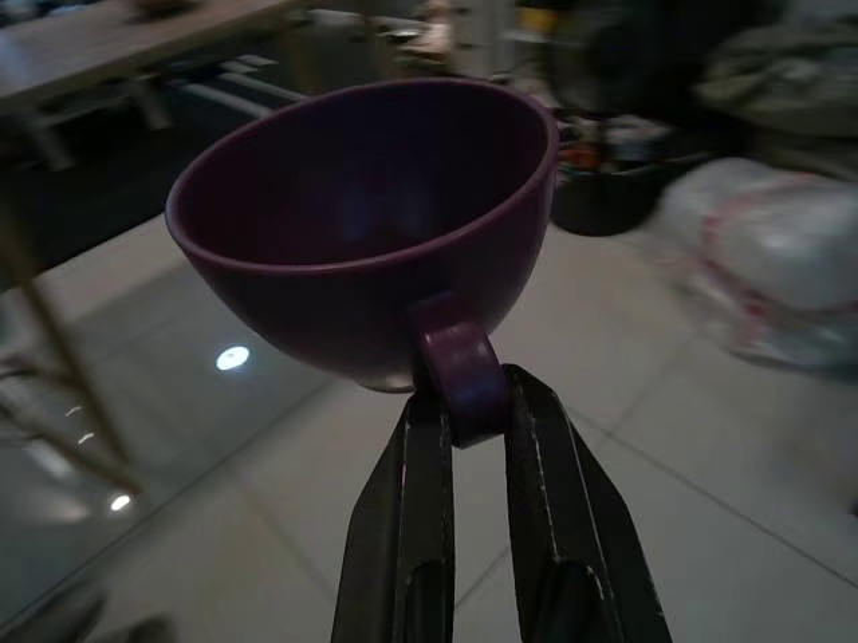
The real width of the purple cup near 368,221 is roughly 0.086m.
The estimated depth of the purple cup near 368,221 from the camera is 0.176m.
